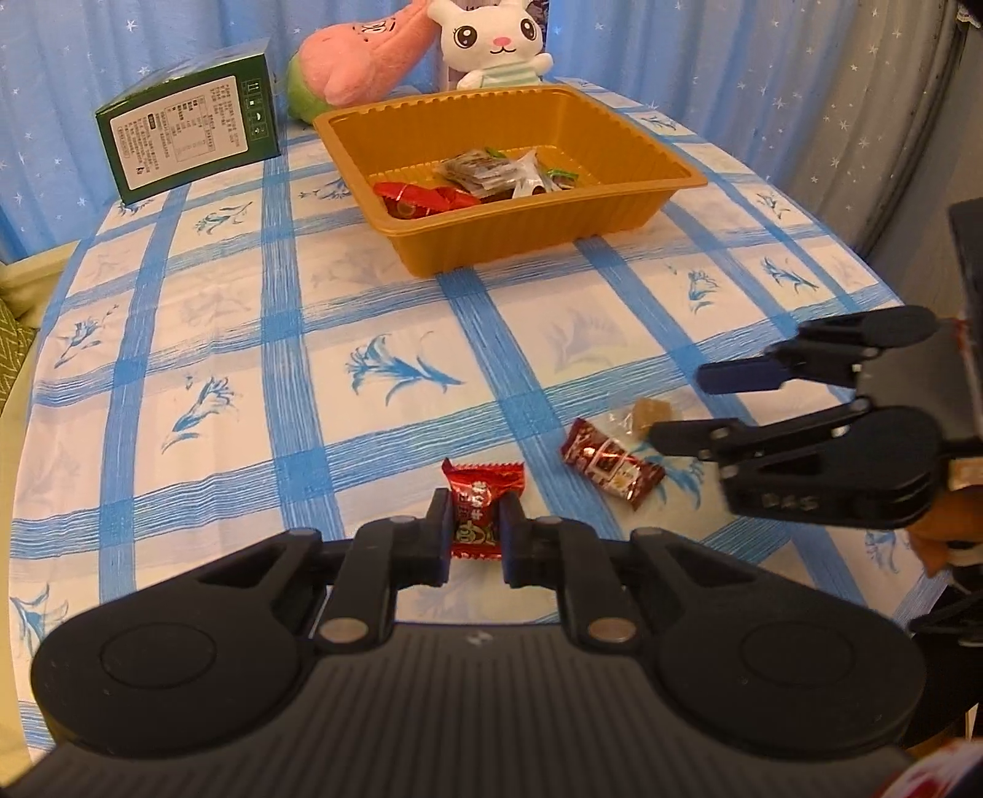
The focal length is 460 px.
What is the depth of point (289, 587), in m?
0.07
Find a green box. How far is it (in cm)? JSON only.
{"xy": [190, 142], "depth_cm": 36.9}
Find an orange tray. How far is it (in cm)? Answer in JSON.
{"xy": [614, 208], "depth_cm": 31.4}
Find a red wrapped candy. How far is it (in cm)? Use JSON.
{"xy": [474, 512], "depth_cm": 14.8}
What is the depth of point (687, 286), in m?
0.32
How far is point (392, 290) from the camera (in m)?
0.29
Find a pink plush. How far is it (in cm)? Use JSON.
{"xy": [363, 62], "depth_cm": 42.3}
